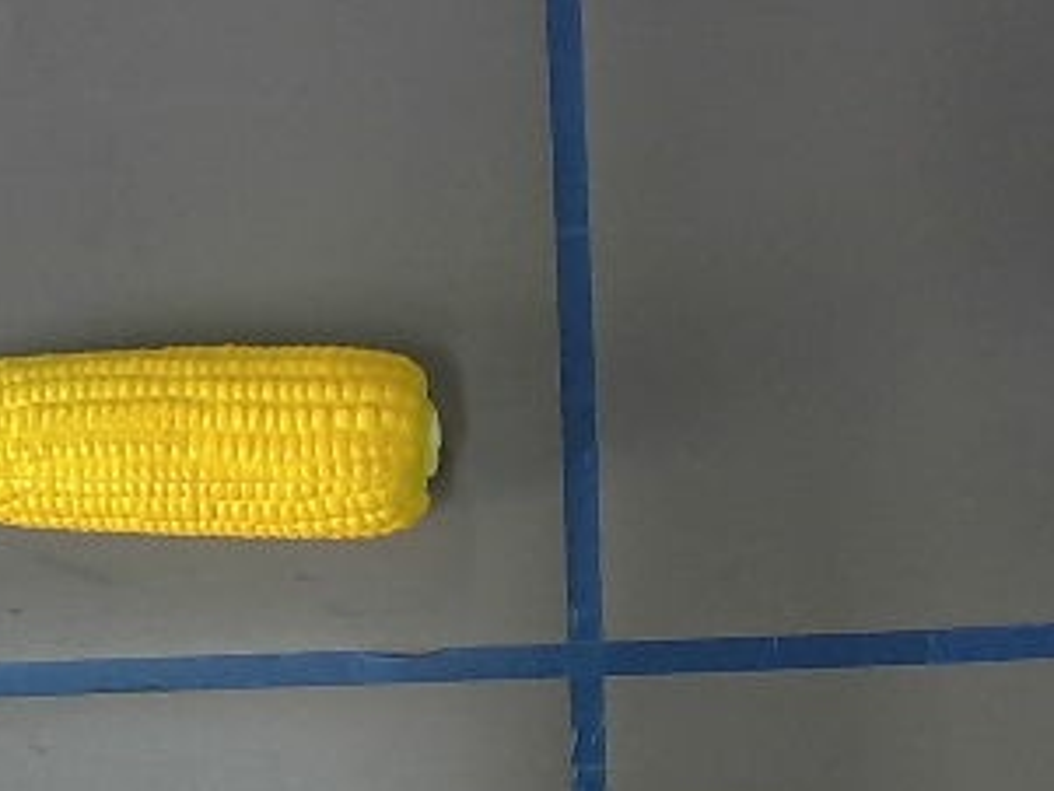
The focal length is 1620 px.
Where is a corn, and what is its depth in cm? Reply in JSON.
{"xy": [211, 442], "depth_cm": 41.7}
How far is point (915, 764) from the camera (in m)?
0.462
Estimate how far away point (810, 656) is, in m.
0.462
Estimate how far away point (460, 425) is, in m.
0.461
